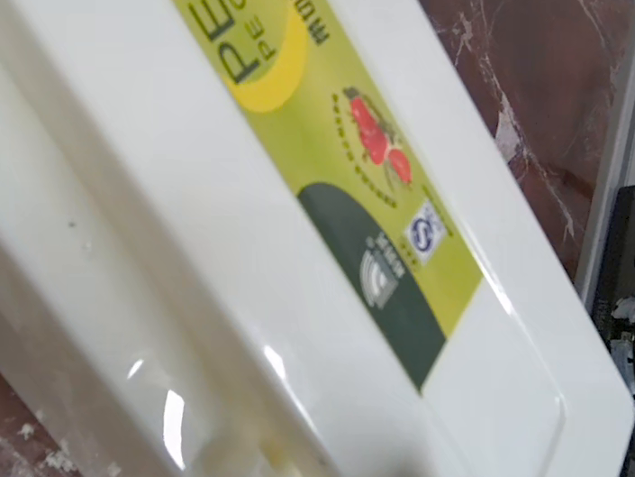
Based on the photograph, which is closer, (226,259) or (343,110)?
(226,259)

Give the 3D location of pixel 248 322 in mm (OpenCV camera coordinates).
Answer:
(-10, 11, 85)

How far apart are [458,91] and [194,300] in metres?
0.08

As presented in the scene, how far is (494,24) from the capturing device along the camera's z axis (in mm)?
337

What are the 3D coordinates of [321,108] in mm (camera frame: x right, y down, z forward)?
(0, -20, 101)

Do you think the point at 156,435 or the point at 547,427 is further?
the point at 547,427

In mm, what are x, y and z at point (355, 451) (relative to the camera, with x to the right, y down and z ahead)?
(5, 29, 95)

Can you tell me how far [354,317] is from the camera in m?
0.10

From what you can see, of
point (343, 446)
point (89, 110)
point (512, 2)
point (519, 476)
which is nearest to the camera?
point (89, 110)

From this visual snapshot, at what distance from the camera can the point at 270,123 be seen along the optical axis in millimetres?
92

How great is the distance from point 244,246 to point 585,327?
0.10 metres

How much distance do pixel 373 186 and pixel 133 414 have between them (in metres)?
0.05

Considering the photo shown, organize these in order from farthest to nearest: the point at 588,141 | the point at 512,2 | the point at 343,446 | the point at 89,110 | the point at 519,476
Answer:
the point at 588,141, the point at 512,2, the point at 519,476, the point at 343,446, the point at 89,110

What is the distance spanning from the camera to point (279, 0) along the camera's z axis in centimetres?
9.8

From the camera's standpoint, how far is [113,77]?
7.6 cm

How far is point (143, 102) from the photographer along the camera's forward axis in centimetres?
7.8

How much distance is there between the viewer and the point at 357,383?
0.320ft

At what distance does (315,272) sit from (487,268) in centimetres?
4.8

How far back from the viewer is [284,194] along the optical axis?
3.64 inches

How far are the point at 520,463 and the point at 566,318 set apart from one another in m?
0.04

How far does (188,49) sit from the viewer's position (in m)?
0.08

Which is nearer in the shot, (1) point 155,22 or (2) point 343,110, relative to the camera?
(1) point 155,22
